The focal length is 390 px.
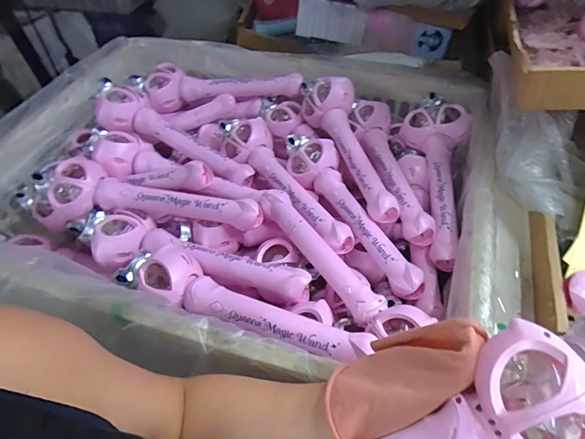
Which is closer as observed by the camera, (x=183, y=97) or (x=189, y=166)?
(x=189, y=166)

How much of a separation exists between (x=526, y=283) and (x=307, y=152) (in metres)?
0.40

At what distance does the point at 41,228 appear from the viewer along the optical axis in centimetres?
76.2

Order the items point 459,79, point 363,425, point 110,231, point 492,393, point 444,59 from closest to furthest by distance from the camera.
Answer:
point 492,393
point 363,425
point 110,231
point 459,79
point 444,59

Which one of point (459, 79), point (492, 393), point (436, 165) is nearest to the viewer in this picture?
point (492, 393)

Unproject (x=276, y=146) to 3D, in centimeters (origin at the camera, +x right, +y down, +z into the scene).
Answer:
(-3.2, -15.5, 83.2)

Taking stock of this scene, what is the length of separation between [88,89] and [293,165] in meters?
0.44

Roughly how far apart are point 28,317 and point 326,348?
0.31 m

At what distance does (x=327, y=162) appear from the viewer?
2.257ft

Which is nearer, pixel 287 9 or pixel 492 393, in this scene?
pixel 492 393

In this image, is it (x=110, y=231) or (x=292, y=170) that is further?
(x=292, y=170)

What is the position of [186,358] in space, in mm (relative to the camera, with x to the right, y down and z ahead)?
(-124, 164, 468)

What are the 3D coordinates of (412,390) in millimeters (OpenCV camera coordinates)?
(93, 132, 299)

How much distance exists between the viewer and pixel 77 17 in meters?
1.66

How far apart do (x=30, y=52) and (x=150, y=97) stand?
591 mm

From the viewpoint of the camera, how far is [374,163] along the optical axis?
718 mm

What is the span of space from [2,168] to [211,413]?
1.792 ft

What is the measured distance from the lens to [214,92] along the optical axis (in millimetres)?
840

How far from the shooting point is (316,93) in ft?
2.49

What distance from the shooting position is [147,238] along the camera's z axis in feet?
1.94

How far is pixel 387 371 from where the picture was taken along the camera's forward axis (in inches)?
13.09

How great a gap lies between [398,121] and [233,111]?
0.35 metres

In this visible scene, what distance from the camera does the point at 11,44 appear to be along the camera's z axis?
1.35m
